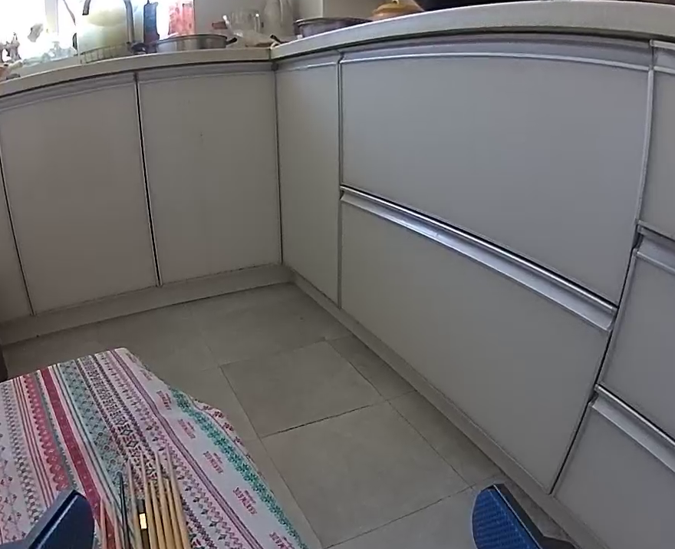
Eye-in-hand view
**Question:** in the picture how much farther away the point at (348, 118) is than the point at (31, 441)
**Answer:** around 557 mm

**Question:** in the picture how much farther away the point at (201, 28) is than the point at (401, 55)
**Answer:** around 813 mm

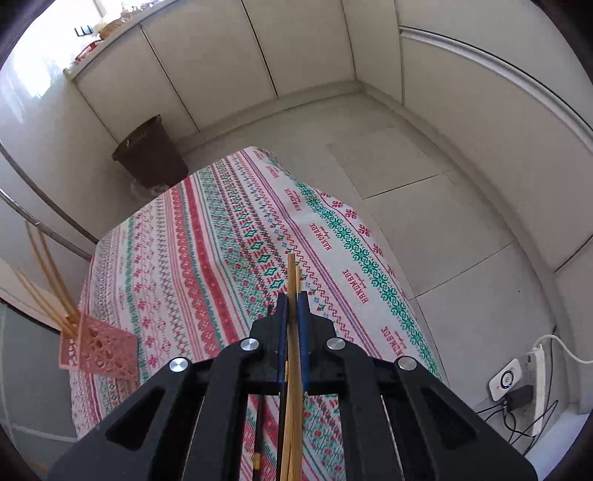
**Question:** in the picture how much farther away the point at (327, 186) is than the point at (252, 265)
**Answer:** around 392 mm

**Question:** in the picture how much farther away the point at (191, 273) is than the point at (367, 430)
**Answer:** around 225 mm

